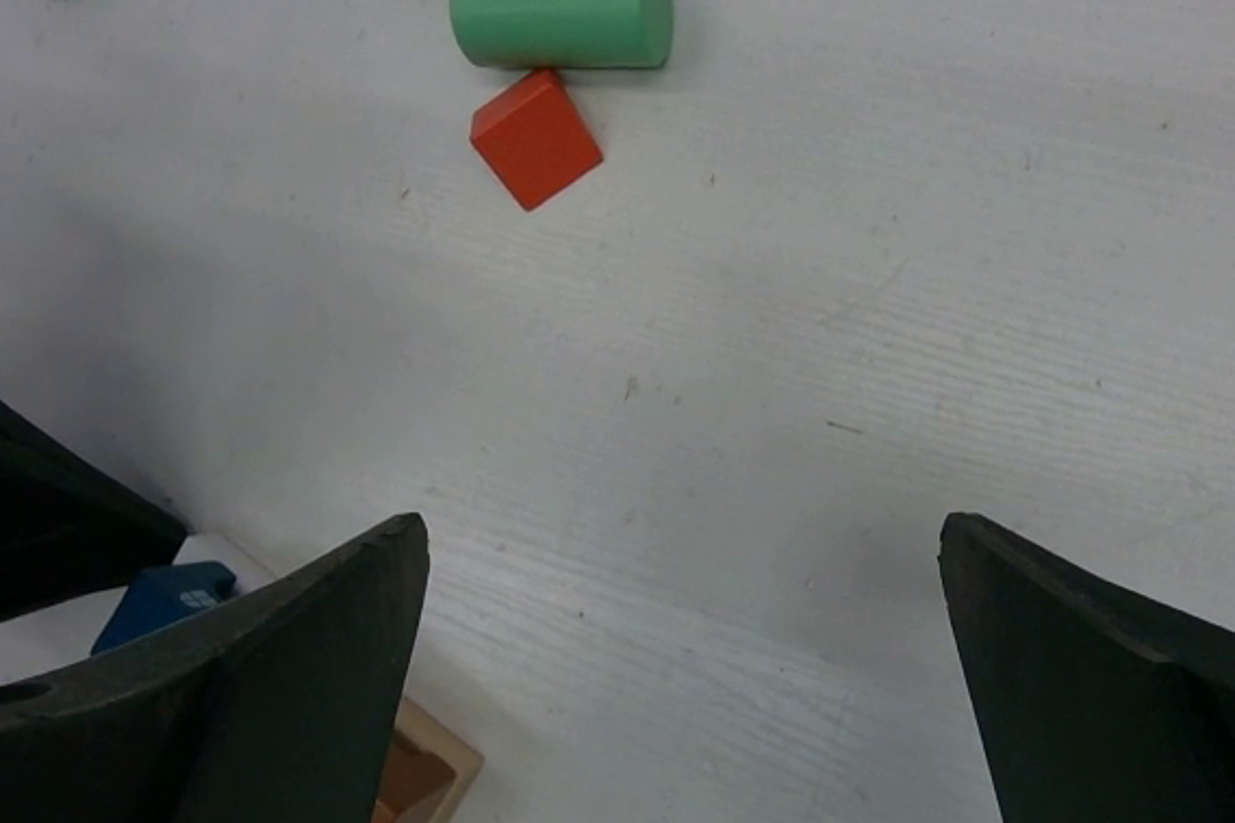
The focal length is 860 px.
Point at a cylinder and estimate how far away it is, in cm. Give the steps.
Pixel: (532, 9)
Edge pixels: (450, 10), (671, 10)
Apparent span = 671 - 450 = 221 px
Actual span ≈ 6.2 cm
Distance = focal length × actual span / apparent span = 860 × 6.2 / 221 = 24.1 cm
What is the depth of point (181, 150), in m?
0.286
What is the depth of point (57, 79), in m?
0.298
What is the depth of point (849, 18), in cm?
23.6
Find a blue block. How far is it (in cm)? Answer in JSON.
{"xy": [166, 596], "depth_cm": 23.2}
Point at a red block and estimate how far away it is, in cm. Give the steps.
Pixel: (532, 137)
Edge pixels: (503, 92), (566, 186)
Apparent span = √((566 - 503)² + (186 - 92)²) = 113 px
Actual span ≈ 3.2 cm
Distance = focal length × actual span / apparent span = 860 × 3.2 / 113 = 24.4 cm
